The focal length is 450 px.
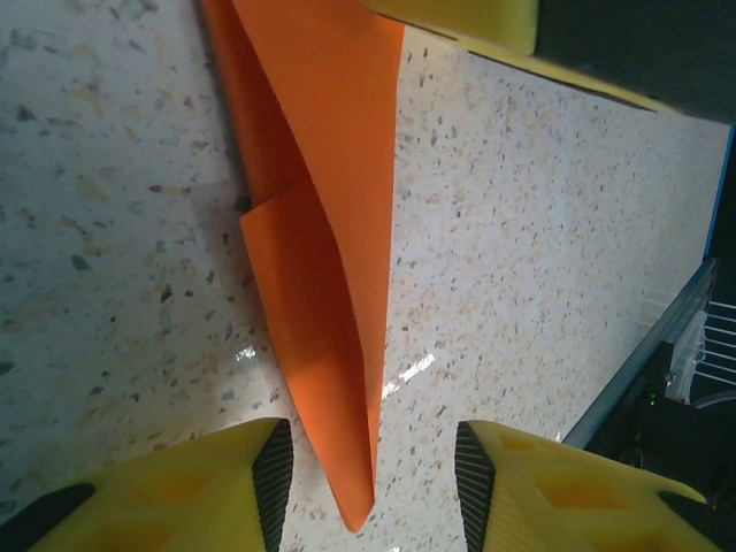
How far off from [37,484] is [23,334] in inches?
1.07

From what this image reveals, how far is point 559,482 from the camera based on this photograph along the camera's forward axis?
6.9cm

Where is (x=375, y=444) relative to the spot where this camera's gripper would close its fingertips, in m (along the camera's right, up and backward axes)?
(0.001, -0.013, -0.031)

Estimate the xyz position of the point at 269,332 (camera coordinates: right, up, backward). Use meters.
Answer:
(-0.022, -0.013, -0.099)

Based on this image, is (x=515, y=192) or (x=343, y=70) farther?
(x=515, y=192)

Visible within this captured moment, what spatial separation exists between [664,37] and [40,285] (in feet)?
0.322

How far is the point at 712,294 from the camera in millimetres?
587

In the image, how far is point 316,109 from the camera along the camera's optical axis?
92mm

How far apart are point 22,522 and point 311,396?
61 millimetres

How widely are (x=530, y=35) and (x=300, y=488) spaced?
0.117 m

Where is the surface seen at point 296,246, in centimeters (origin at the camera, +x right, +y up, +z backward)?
(-1.6, 0.6, -9.7)

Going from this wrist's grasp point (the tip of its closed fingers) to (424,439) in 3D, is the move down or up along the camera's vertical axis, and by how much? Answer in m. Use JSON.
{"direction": "down", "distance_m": 0.025}

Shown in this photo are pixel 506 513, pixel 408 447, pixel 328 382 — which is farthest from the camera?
pixel 408 447

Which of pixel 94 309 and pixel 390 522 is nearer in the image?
pixel 94 309

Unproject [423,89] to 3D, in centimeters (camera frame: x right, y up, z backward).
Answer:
(1.5, 5.1, -12.1)

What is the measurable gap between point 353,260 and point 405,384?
0.190 ft

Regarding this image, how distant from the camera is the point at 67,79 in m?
0.066

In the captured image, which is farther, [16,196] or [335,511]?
[335,511]

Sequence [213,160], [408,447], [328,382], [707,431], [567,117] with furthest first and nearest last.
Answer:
[707,431]
[567,117]
[408,447]
[328,382]
[213,160]

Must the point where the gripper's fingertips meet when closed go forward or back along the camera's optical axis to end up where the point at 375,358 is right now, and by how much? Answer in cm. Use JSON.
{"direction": "forward", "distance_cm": 2.3}

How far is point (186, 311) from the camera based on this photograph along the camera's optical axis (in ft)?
0.287

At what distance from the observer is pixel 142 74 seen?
7.3 centimetres

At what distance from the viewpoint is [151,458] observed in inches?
2.80

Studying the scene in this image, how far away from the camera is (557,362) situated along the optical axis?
241 millimetres

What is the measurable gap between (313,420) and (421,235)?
0.061m

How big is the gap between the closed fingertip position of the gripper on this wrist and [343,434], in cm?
2.5

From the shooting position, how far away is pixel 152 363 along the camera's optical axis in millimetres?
85
